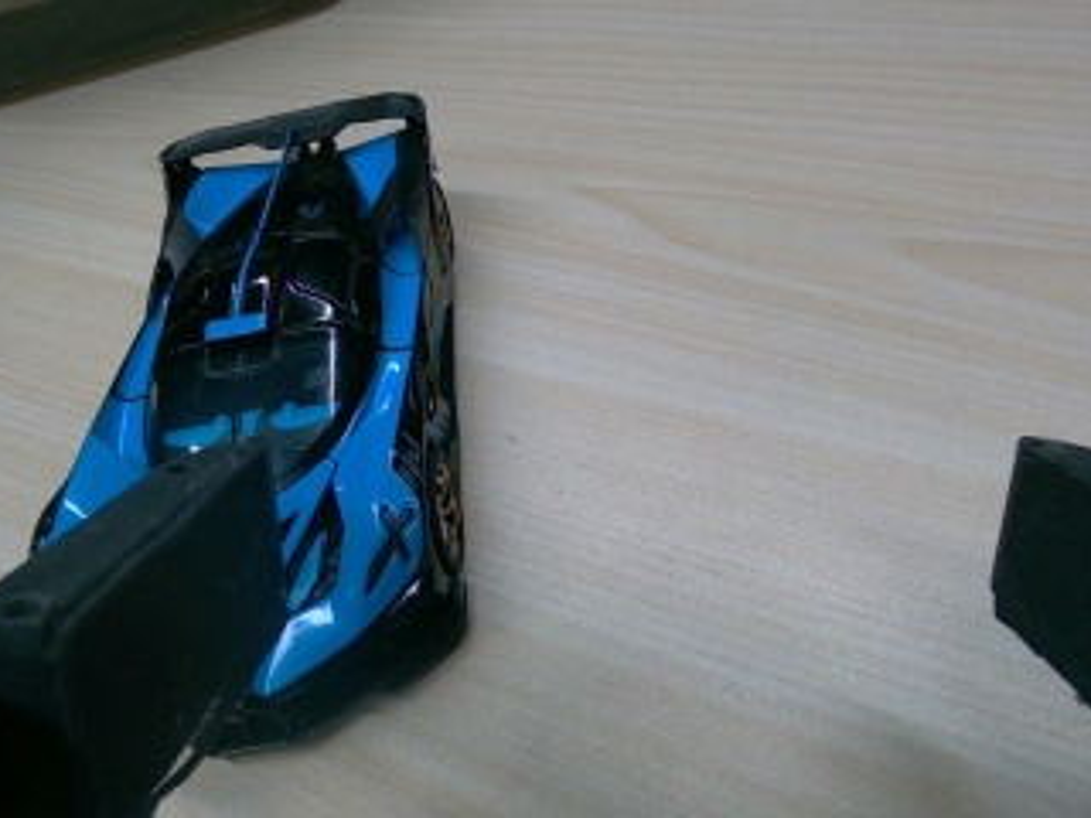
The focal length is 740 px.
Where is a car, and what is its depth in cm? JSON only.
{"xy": [288, 359], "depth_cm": 13.2}
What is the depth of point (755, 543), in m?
0.131
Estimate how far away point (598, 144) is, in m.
0.226
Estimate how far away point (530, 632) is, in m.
0.125
